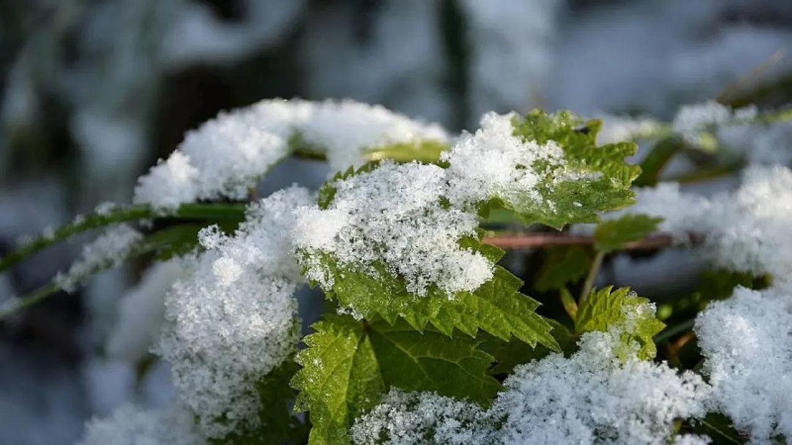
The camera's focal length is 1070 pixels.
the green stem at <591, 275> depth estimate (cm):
22
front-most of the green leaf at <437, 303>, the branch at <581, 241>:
green leaf
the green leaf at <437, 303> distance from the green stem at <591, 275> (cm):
5
